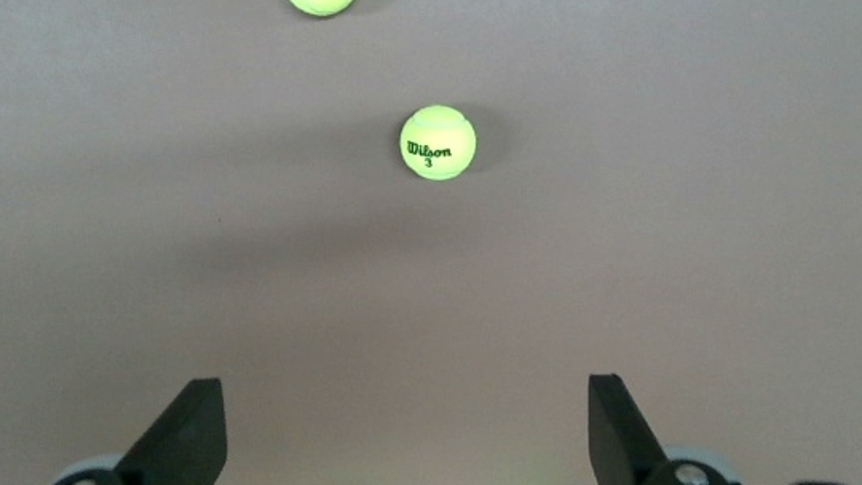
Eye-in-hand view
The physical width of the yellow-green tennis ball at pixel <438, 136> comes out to 67 mm.
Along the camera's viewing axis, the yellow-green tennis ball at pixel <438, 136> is 542 mm out.
